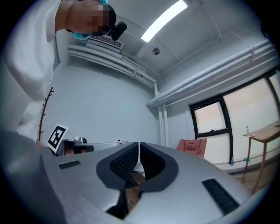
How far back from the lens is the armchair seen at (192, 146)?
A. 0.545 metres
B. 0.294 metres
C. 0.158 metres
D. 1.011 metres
D
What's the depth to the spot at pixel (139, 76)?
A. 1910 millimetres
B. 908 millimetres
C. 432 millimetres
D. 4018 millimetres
A
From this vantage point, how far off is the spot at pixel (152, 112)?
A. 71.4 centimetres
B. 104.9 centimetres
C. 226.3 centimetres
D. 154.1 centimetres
C
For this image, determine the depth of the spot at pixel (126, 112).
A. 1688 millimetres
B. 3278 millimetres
A
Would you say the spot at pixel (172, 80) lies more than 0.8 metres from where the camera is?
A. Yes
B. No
A
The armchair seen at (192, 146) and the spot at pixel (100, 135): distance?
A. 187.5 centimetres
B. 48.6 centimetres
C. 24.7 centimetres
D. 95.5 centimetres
A
